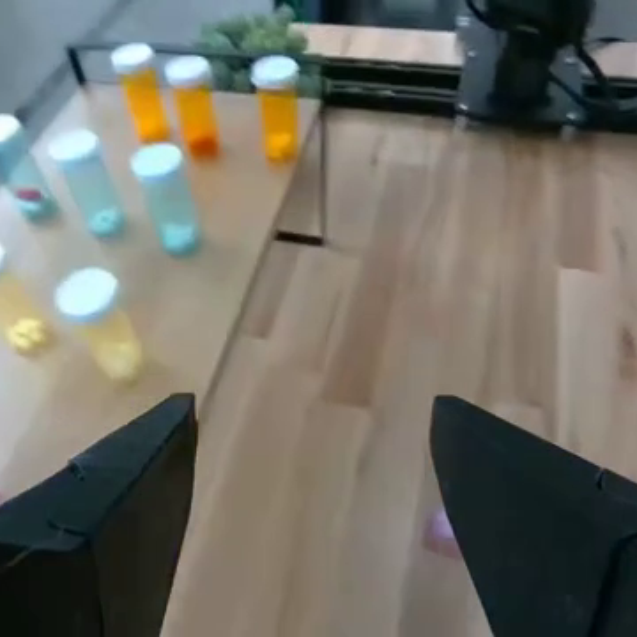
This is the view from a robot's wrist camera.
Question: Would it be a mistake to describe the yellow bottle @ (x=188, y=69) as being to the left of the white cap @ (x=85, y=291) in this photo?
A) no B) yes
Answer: B)

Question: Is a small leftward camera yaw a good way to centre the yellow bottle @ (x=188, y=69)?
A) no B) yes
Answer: B)

